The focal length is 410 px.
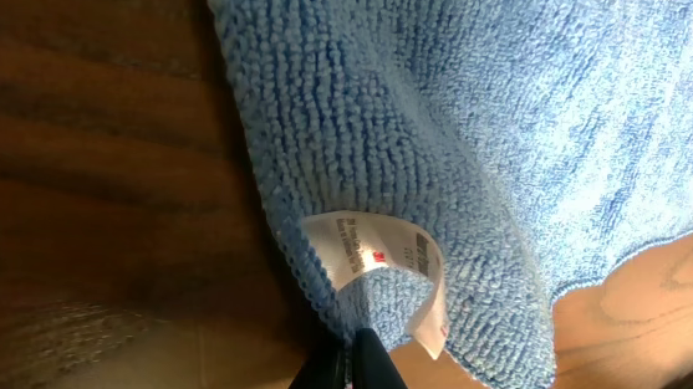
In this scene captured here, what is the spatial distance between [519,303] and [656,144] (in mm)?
85

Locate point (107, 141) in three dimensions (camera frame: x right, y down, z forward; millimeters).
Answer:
(-32, -7, 54)

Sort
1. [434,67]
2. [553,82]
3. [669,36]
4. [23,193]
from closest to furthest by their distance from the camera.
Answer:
1. [23,193]
2. [434,67]
3. [553,82]
4. [669,36]

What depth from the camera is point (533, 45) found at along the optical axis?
0.091 m

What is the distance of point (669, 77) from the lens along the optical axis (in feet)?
0.438

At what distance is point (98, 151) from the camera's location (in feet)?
0.177

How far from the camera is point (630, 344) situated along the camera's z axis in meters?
0.252

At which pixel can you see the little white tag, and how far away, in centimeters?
[372,250], 8.5 centimeters

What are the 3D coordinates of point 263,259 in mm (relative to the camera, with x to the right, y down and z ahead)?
(-15, 12, 74)

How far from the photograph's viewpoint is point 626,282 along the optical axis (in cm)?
19.8

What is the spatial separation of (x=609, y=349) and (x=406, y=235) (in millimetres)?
214

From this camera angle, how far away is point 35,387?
0.060 m

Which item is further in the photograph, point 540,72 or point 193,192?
point 540,72

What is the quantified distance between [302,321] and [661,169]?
0.158 metres

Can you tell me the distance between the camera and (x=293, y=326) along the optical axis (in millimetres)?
85

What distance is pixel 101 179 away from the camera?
55 mm

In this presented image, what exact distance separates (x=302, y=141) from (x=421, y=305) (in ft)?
0.178

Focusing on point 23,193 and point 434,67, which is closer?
point 23,193
